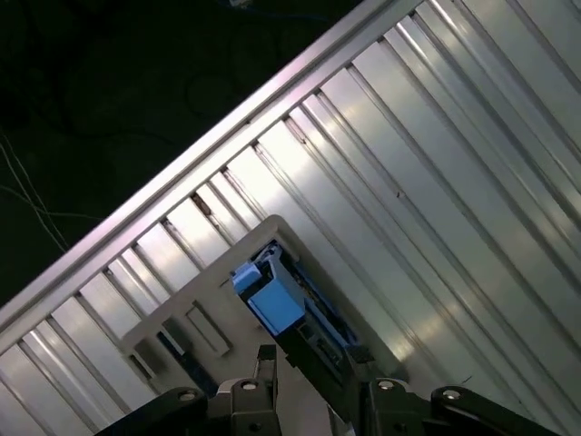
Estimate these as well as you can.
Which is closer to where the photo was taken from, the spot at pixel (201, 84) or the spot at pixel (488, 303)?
The spot at pixel (488, 303)
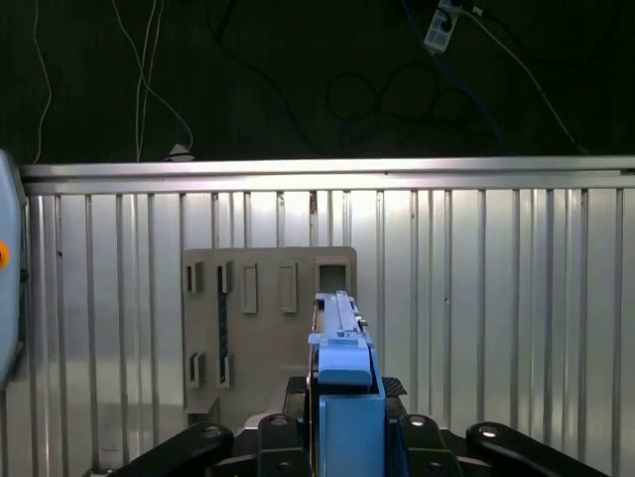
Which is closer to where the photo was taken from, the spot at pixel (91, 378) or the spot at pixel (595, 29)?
The spot at pixel (91, 378)
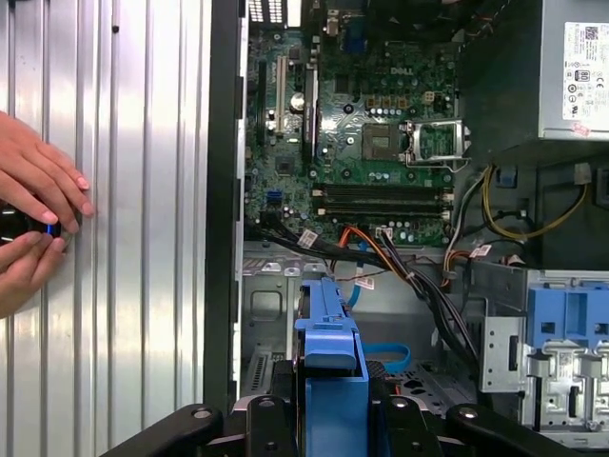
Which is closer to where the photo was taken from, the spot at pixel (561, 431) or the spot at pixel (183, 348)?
The spot at pixel (561, 431)
